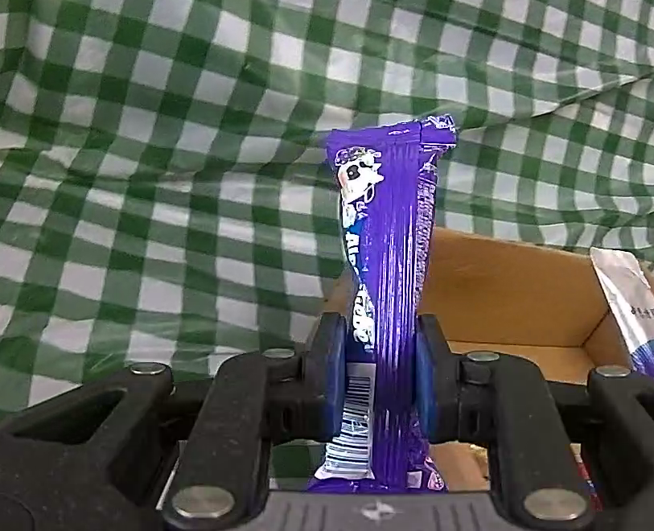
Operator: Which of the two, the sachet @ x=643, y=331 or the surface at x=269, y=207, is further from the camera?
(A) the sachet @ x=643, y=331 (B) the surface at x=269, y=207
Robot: (B) the surface at x=269, y=207
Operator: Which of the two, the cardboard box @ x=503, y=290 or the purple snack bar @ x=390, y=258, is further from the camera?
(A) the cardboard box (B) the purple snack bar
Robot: (A) the cardboard box
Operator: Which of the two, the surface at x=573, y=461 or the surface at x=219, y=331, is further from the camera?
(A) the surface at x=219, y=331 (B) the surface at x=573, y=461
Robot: (A) the surface at x=219, y=331
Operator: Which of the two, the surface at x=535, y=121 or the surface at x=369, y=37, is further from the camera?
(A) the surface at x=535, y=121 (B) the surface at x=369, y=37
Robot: (A) the surface at x=535, y=121
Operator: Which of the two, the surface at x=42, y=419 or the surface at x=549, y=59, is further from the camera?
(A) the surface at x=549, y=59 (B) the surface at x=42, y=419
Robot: (A) the surface at x=549, y=59
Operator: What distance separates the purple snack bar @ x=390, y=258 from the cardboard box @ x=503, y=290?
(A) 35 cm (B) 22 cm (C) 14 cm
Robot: (A) 35 cm
